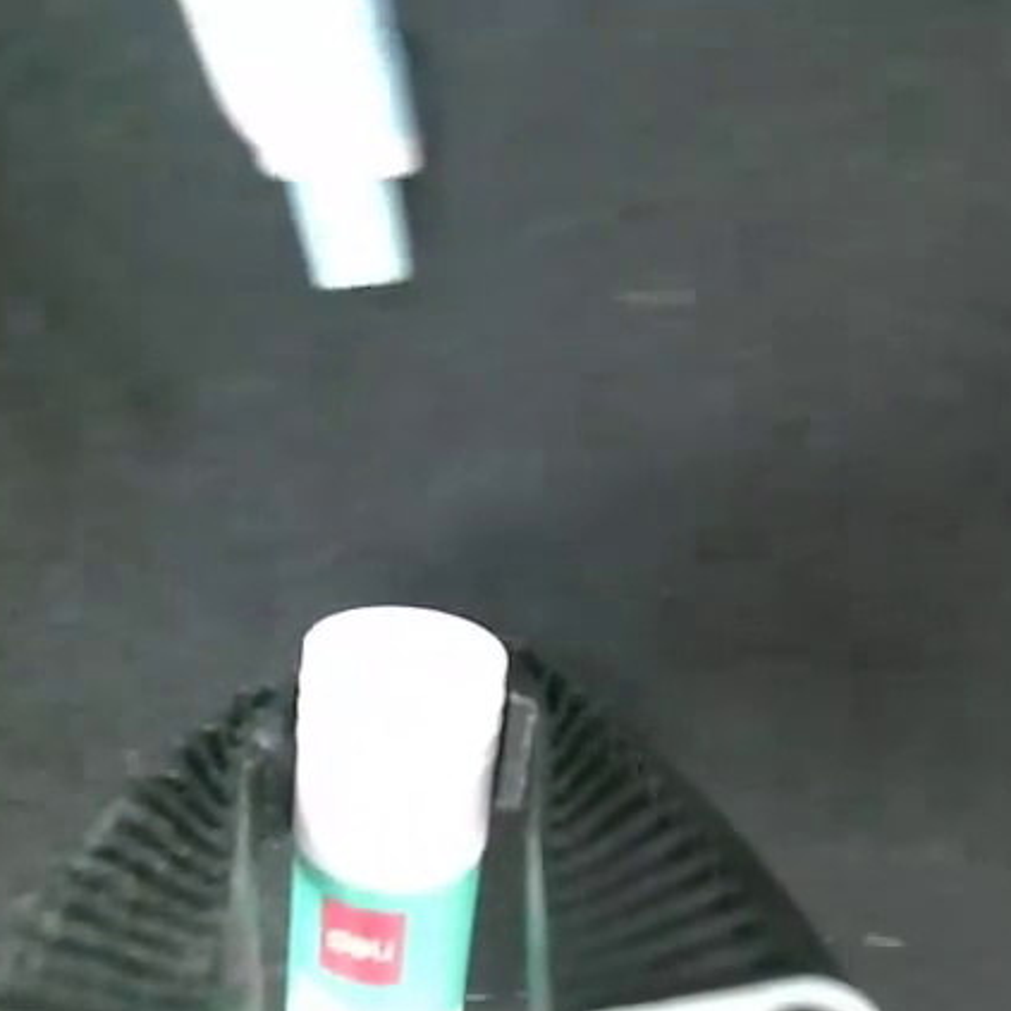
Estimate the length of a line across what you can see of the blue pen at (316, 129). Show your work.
Physical size: about 1.7 cm
Edge pixels: (249, 146), (412, 107)
Apparent size = sqrt((412 - 249)^2 + (146 - 107)^2) = 168 px
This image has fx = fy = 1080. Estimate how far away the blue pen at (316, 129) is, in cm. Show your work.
Distance from the camera = focal length * physical size / apparent size = 1080 * 1.7 / 168 = 10.9 cm
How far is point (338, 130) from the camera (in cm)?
10.5
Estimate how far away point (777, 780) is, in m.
0.142
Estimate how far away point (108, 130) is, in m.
0.111
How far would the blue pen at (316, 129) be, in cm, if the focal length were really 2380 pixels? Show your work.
Distance from the camera = focal length * physical size / apparent size = 2380 * 1.7 / 168 = 24.1 cm
